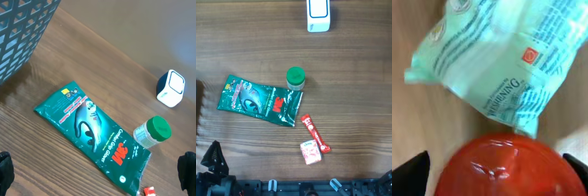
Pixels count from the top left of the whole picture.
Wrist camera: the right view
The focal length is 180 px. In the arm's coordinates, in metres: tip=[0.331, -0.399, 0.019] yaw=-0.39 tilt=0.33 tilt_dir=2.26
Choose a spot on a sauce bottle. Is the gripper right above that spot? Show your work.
Sauce bottle: at (504, 168)
Where the gripper would land: (494, 161)
Error right in the image ≈ 0.009 m
Error up in the image ≈ 0.007 m, after correcting for the viewing angle (in raw pixels, the point is below the landing spot)
Image right, in the arm's axes = (cos(yaw), sin(yaw)) = (cos(-0.39), sin(-0.39)) = (0.925, -0.380)
Image up, in the arm's axes = (-sin(yaw), cos(yaw)) = (0.380, 0.925)
Move = error right * image right + error up * image up = 0.009 * (0.925, -0.380) + 0.007 * (0.380, 0.925) = (0.011, 0.003) m
Target = tip + move = (0.331, -0.399) + (0.011, 0.003) = (0.342, -0.396) m
Length of the move = sqrt(0.011^2 + 0.003^2) = 0.011 m
Lined up (within 0.02 m)? 0.011 < 0.02, so yes
